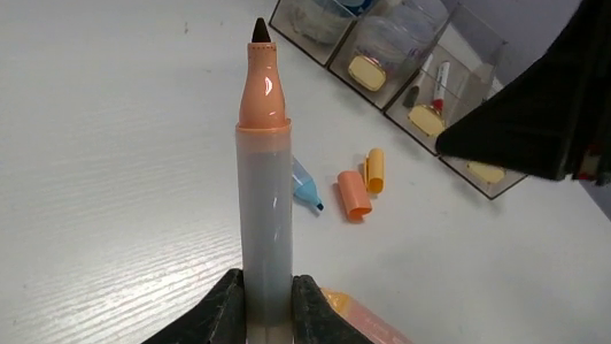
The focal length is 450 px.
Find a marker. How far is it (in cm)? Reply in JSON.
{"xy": [263, 128], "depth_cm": 11.2}
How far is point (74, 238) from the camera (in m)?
0.285
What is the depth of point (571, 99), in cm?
22.6
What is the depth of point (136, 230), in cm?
30.5
